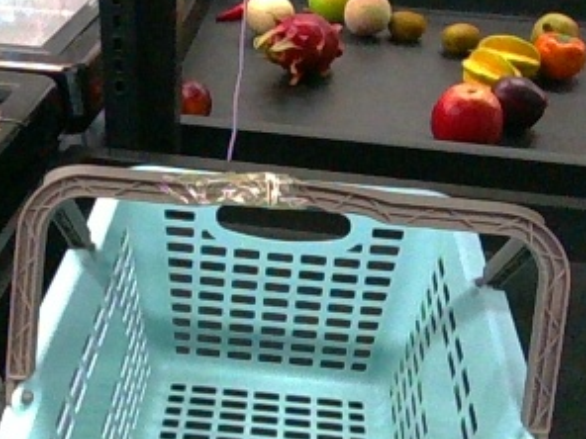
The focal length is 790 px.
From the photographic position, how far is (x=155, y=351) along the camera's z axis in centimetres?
71.5

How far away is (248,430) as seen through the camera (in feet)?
2.214

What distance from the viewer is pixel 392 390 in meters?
0.708

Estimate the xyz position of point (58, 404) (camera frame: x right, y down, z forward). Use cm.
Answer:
(-13.8, 10.9, 45.5)

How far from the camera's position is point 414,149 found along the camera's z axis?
0.996m

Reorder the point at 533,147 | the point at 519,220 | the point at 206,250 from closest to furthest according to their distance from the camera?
1. the point at 519,220
2. the point at 206,250
3. the point at 533,147

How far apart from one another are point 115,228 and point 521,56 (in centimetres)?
94.6

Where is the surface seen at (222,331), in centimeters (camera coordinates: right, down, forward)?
(-6.5, 10.2, 72.0)

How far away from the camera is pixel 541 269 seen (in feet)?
1.405

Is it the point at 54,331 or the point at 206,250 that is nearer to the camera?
the point at 54,331

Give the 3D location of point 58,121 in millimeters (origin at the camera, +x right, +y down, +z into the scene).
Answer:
(-271, -113, 896)

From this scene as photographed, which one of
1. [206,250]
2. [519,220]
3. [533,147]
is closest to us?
[519,220]

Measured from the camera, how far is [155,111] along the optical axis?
93.9cm

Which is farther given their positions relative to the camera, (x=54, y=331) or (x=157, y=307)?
(x=157, y=307)

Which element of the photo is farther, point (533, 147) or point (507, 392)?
point (533, 147)

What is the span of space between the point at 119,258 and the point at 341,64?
0.849m

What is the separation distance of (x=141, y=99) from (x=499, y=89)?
554 millimetres

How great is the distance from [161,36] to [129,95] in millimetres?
77

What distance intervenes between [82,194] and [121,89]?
1.674ft

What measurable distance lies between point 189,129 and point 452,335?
539mm

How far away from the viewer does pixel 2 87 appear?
0.860m

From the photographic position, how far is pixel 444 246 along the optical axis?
0.637m

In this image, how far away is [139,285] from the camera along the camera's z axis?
0.676 m
